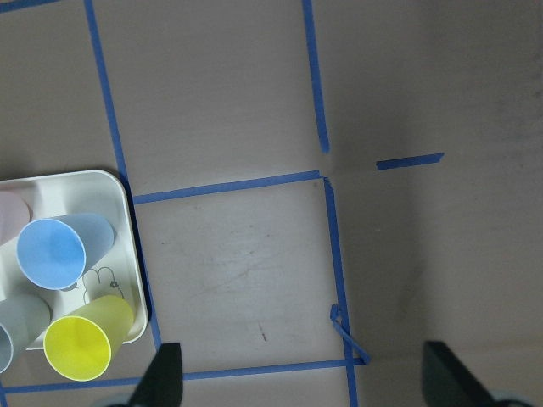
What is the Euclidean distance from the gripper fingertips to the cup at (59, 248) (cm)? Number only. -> 39.5
